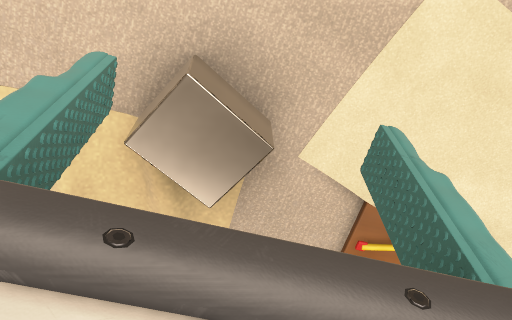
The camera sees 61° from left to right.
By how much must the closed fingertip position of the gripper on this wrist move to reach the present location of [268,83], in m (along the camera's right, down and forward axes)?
(0.013, -0.041, 0.150)

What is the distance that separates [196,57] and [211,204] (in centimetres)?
10.8

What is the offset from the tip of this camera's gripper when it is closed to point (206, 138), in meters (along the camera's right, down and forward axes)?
(-0.030, 0.003, 0.116)

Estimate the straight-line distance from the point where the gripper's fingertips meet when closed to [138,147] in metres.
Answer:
0.141

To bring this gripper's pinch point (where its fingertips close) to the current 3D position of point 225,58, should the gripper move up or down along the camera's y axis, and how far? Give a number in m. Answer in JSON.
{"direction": "up", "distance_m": 0.058}

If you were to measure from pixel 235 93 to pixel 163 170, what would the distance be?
0.078m

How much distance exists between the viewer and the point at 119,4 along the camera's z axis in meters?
0.307

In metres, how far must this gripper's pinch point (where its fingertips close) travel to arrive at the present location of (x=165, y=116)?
0.122

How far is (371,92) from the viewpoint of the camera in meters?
0.339

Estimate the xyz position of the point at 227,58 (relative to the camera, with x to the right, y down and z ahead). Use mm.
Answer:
(-21, -76, 326)

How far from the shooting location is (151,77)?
0.332m

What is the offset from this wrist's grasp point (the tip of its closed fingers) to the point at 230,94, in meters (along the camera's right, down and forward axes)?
(-0.015, -0.029, 0.131)

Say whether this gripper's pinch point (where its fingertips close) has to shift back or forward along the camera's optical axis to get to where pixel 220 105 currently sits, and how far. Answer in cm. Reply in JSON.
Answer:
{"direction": "forward", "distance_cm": 10.5}

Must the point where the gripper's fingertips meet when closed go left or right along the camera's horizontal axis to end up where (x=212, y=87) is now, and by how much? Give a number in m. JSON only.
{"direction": "left", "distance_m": 0.026}

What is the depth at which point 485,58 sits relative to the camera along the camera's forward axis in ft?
1.075

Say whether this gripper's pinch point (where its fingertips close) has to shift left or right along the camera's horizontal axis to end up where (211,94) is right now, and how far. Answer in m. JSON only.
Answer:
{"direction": "left", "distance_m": 0.025}

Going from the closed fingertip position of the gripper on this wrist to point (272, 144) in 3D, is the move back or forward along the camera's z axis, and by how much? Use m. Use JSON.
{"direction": "forward", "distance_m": 0.122}

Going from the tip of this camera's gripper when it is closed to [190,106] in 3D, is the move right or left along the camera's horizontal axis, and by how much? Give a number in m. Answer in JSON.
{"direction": "left", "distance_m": 0.040}

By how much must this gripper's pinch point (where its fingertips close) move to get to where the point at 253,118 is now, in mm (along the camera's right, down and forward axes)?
(2, -12, 132)

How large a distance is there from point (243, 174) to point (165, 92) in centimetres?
7.9
